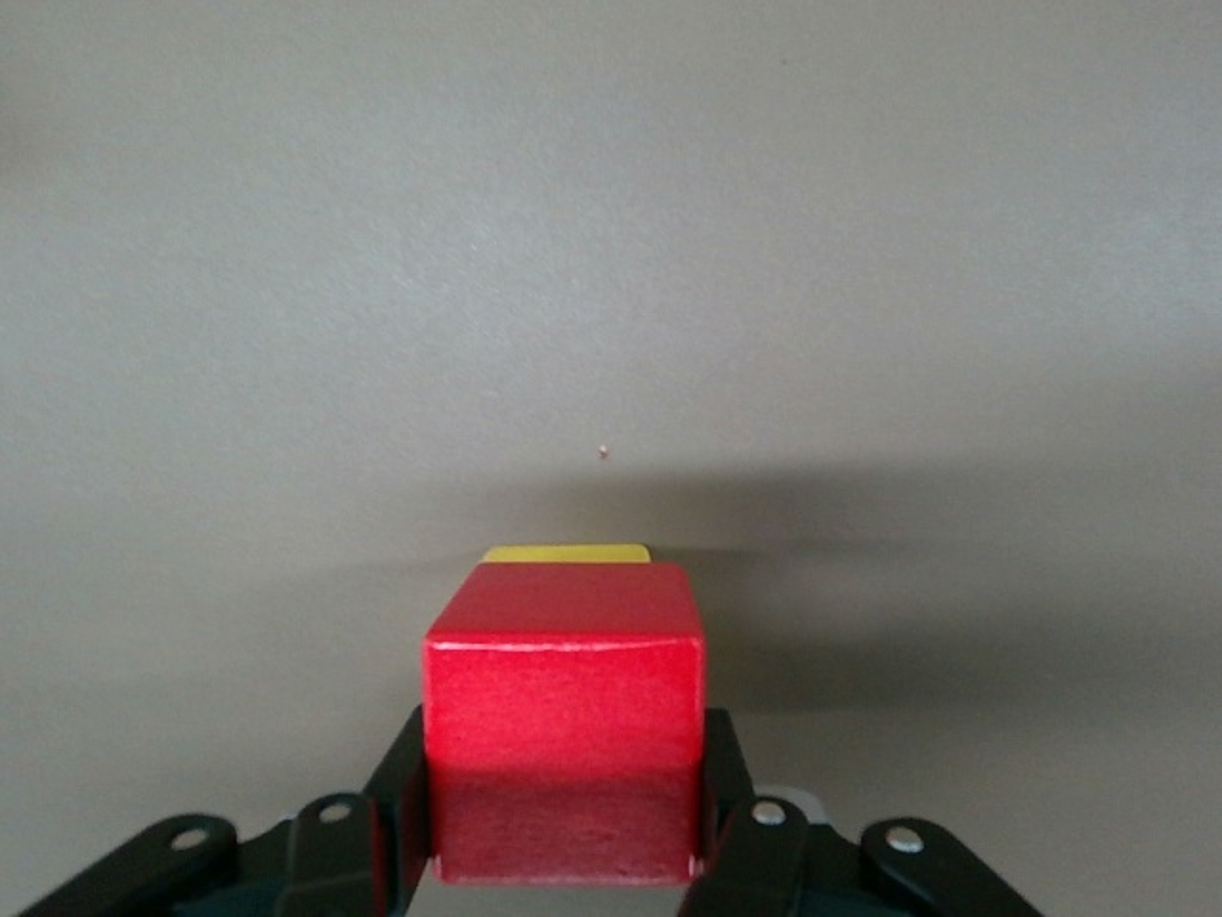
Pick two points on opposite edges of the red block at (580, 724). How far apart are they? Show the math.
Actual size ≈ 5.1 cm
Endpoints: (424, 724), (701, 724)
Apparent size = 701 - 424 = 277 px
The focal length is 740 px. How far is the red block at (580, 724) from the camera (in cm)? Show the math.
Depth = focal length * actual size / apparent size = 740 * 5.1 / 277 = 13.6 cm
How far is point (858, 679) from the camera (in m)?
0.24
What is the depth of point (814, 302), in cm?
22.8
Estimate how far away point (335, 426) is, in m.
0.23
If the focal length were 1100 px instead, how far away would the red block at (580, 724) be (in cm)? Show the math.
Depth = focal length * actual size / apparent size = 1100 * 5.1 / 277 = 20.3 cm
